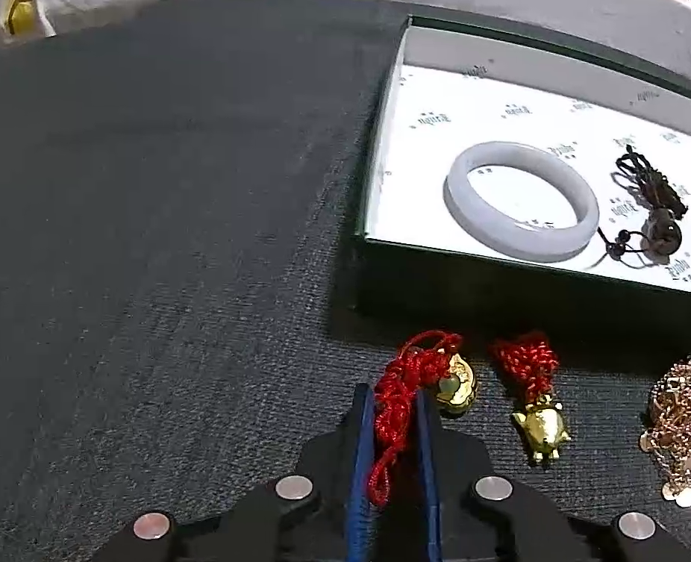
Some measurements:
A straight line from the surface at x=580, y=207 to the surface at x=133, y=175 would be 20cm long.
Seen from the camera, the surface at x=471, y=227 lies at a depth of 17cm.
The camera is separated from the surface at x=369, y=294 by 14cm.
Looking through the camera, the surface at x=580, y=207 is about 19cm away.
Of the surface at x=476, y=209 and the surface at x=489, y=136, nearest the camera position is the surface at x=476, y=209.
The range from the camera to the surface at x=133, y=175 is 19cm.
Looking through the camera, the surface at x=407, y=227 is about 18cm away.
